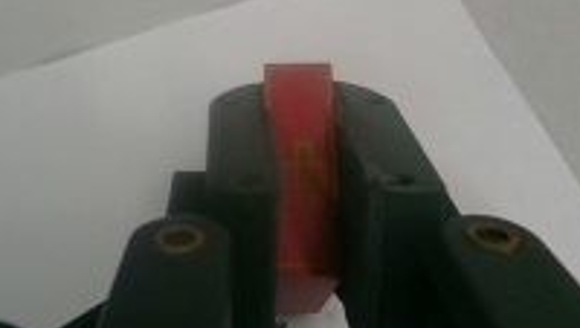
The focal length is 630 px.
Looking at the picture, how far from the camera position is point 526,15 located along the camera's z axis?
0.501 ft

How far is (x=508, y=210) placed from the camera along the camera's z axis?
0.447 ft

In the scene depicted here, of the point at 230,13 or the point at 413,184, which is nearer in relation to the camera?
the point at 413,184

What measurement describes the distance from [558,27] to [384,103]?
7.4 cm

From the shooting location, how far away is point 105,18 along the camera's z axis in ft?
0.483

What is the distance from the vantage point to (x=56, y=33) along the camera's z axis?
0.476 ft

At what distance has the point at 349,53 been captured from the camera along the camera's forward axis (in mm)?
147

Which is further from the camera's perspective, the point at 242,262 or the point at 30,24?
the point at 30,24

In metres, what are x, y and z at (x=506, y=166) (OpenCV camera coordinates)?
(0.046, 0.000, 0.139)

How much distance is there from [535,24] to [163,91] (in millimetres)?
89

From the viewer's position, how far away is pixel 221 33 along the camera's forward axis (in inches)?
5.78

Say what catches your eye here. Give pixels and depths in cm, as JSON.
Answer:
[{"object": "white paper sheet", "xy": [62, 178], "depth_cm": 13.3}, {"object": "flat red plastic stamp block", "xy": [300, 178], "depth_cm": 9.5}]

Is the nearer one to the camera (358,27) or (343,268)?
(343,268)

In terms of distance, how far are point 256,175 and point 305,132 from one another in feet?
0.068

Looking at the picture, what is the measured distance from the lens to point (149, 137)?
0.450 ft

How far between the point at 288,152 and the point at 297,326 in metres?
0.044

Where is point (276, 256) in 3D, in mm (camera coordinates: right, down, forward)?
(-2, 12, 81)

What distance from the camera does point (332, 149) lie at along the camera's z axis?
0.321ft
